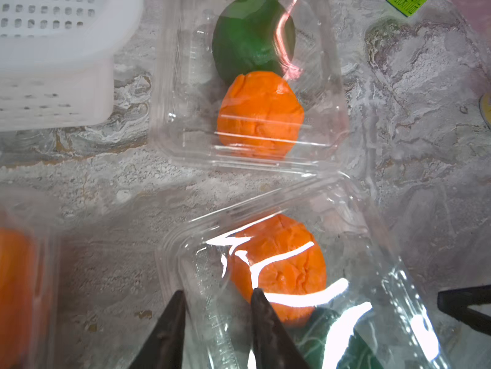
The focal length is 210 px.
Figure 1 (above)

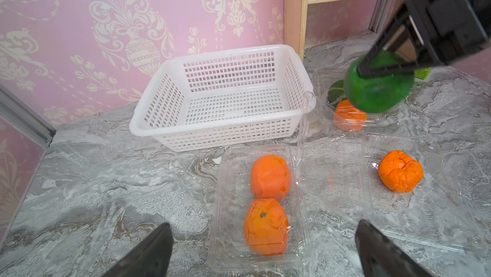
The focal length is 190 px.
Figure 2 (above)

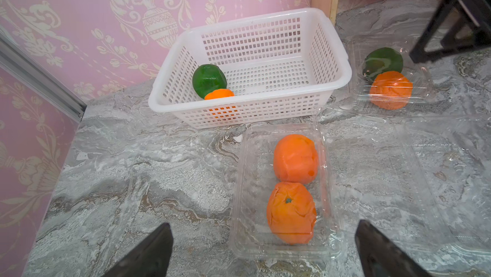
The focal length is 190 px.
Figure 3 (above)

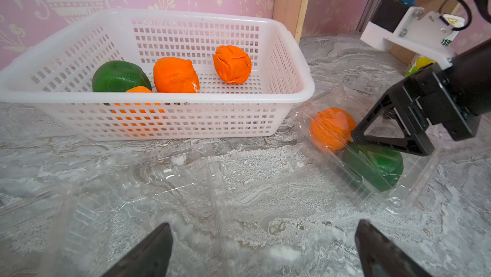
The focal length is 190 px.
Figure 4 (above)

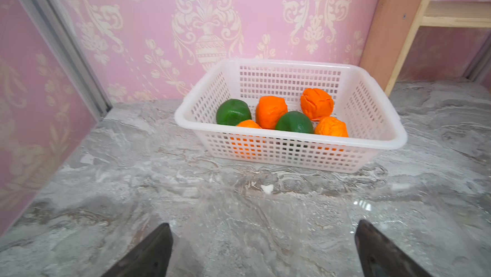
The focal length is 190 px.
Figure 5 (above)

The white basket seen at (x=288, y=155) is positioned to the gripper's right.
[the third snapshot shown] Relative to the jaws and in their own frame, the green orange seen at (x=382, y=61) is 23.8 cm to the right, 2.2 cm up and 32.9 cm forward.
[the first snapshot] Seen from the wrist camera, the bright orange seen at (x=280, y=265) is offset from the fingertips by 3.9 cm to the right.
